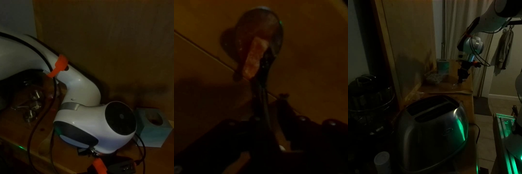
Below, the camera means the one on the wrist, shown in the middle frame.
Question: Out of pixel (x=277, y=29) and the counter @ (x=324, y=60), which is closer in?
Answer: Pixel (x=277, y=29).

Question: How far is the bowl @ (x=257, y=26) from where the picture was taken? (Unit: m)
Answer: 0.122 m.

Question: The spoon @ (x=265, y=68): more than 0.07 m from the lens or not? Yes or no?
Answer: Yes.

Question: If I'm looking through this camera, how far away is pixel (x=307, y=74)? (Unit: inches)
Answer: 6.3 in.

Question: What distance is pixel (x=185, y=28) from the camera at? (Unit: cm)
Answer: 12.3 cm.

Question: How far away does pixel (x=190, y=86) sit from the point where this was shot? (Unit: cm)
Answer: 15.3 cm.

